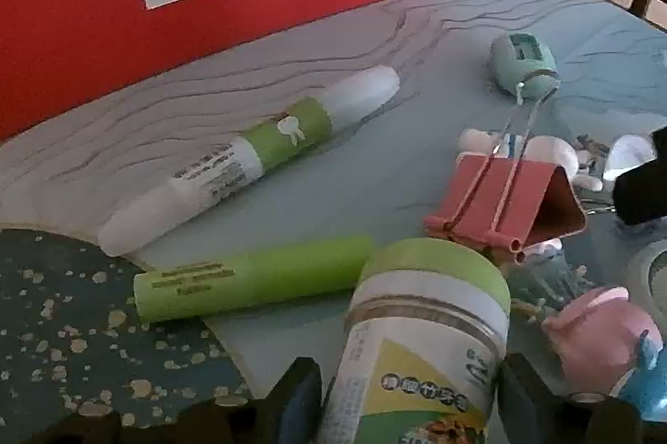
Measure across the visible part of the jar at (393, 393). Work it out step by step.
Physical span ≈ 3.5 cm
Edges: (333, 382), (489, 412)
Span in the image = √((489 - 333)² + (412 - 382)²) = 159 px
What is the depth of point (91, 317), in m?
0.19
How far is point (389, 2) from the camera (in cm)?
33.5
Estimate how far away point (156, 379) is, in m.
0.18
